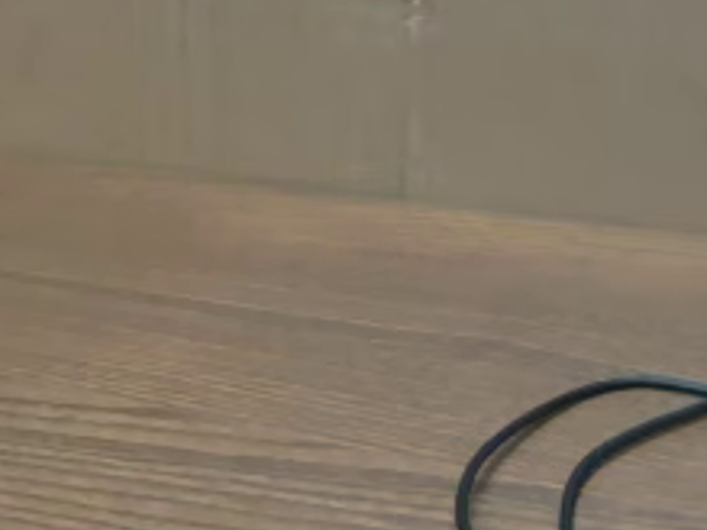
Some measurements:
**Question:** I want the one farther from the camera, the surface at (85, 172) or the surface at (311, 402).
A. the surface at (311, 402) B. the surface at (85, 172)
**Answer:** B.

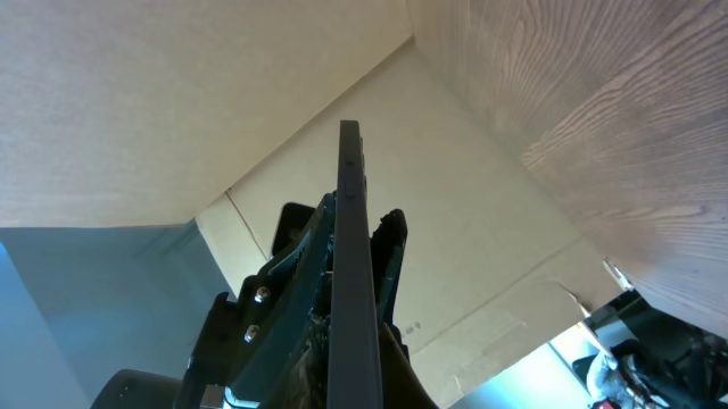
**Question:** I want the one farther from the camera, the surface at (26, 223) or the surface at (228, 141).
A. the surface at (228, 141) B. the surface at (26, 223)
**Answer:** A.

